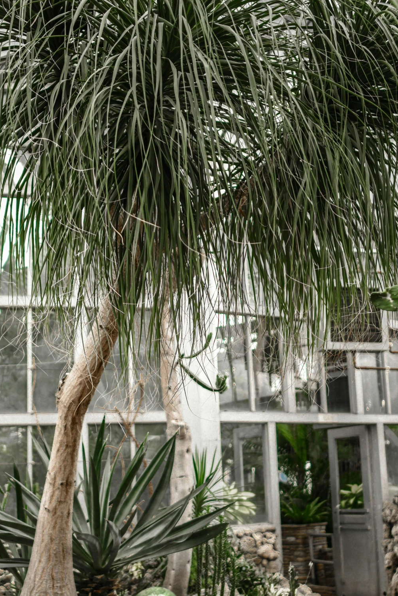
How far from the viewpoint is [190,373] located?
1.85 m

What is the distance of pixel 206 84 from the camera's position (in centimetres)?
169

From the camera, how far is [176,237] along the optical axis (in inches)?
69.6

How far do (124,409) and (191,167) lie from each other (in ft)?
11.9

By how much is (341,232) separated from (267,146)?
0.30 m

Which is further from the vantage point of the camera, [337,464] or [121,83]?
[337,464]

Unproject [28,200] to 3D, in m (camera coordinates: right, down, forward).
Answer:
(-0.60, -0.34, 2.59)

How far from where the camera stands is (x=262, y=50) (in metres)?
1.74

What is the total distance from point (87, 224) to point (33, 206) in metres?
0.24

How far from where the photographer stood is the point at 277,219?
1.97m

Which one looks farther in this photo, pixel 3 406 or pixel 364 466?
pixel 364 466

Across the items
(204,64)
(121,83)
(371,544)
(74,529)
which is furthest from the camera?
(371,544)

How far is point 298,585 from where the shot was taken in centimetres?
440

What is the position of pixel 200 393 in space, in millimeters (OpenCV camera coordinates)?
(12, 721, 5458)

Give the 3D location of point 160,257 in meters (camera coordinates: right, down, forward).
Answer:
(-0.09, -0.10, 1.77)

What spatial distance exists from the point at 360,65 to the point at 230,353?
871mm

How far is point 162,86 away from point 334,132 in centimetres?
50

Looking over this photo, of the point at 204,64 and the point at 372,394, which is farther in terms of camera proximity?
the point at 372,394

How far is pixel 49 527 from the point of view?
106 inches

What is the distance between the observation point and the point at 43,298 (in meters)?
1.93

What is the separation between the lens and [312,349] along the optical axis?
231cm

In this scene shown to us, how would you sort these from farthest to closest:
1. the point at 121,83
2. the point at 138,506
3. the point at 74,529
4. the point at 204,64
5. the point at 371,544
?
1. the point at 371,544
2. the point at 138,506
3. the point at 74,529
4. the point at 121,83
5. the point at 204,64

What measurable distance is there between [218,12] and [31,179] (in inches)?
27.5
